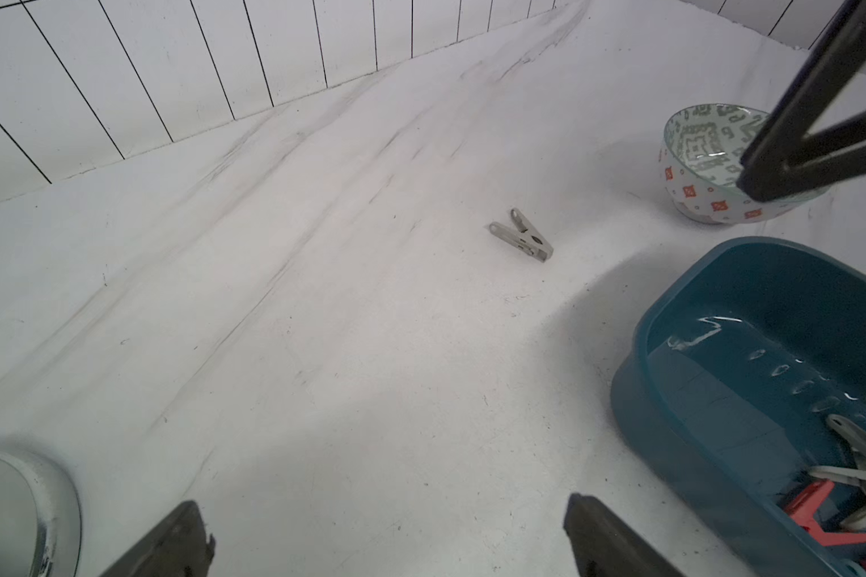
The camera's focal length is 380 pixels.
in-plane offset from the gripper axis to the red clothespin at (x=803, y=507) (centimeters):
24 to the right; 11 down
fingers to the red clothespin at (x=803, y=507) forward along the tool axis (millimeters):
77
